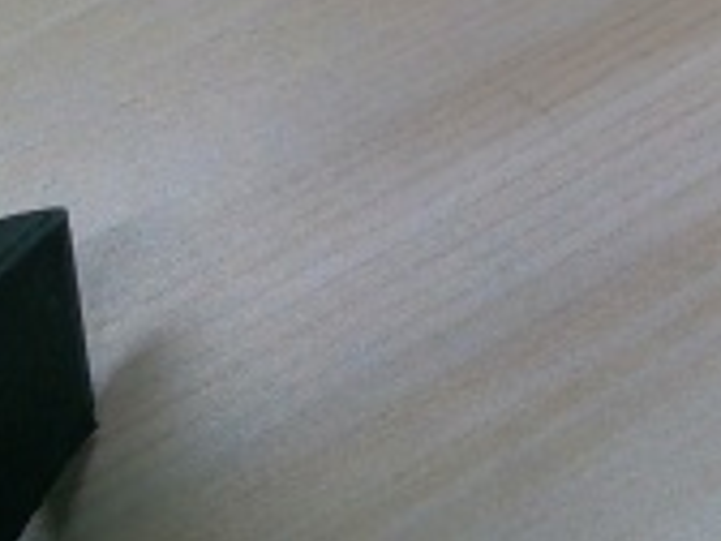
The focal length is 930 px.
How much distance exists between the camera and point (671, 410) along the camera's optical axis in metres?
0.099

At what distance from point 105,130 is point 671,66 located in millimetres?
72

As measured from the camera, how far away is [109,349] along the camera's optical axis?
10.8 cm

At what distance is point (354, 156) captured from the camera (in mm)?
113

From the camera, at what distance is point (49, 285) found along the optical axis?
0.277 feet

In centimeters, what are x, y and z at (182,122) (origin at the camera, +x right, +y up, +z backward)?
(-2.2, 1.9, -11.7)

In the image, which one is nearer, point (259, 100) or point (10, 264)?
point (10, 264)

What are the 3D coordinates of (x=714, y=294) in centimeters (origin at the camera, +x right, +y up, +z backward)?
(4.0, -0.3, -10.3)

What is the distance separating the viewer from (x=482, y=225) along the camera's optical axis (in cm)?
10.9

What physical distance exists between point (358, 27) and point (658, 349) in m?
0.056

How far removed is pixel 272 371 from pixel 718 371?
49mm

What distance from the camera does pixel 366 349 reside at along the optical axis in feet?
0.343

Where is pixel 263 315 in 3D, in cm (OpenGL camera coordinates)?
(-1.1, -0.5, -10.7)

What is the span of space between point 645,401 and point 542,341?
0.50 inches

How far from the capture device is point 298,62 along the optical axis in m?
0.119

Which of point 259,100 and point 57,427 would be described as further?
point 259,100

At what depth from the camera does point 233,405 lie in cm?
10.4

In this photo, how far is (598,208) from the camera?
0.354ft

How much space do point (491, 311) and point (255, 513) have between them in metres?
0.033

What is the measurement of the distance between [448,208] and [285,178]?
20 millimetres

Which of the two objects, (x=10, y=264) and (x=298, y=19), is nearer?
(x=10, y=264)
